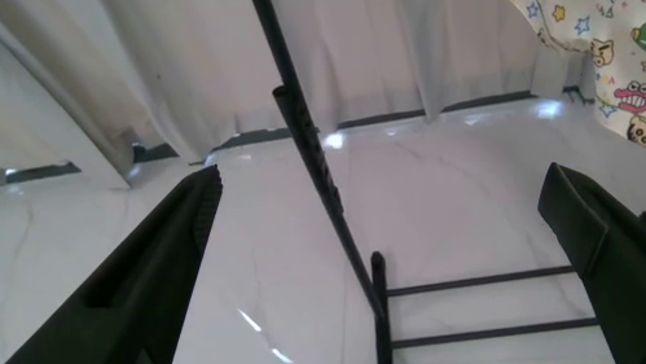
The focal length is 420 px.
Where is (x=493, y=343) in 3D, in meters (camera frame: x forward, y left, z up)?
(0.968, -0.409, -0.387)

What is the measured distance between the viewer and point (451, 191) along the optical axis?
1306 millimetres

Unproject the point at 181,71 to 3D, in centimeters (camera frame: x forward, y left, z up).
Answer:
(150.3, 49.1, 38.5)

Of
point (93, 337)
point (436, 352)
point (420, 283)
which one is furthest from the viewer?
point (420, 283)

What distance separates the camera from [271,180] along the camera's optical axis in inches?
61.26

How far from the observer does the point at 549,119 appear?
138.7cm

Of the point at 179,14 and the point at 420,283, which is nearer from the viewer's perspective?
the point at 420,283

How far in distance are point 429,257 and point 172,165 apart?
111.3 cm

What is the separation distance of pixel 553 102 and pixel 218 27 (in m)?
1.170

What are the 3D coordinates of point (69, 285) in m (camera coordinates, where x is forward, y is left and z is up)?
(1.484, 0.874, -0.359)

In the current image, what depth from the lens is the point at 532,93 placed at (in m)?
1.446

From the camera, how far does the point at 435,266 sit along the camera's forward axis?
1.147m

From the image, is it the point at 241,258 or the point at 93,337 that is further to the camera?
the point at 241,258

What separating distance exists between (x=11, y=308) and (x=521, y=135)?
1.850 metres

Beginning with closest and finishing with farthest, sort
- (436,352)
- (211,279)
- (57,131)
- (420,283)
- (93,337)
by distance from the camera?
1. (93,337)
2. (436,352)
3. (420,283)
4. (211,279)
5. (57,131)

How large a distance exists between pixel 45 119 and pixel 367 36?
114.7 centimetres

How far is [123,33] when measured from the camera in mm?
1322

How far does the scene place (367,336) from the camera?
3.489ft

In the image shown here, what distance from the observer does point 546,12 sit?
62.3 cm

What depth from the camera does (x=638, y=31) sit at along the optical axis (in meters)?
0.506

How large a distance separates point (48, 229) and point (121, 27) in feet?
2.942

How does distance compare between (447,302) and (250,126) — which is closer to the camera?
(447,302)

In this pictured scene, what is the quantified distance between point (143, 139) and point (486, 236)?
1.388 m
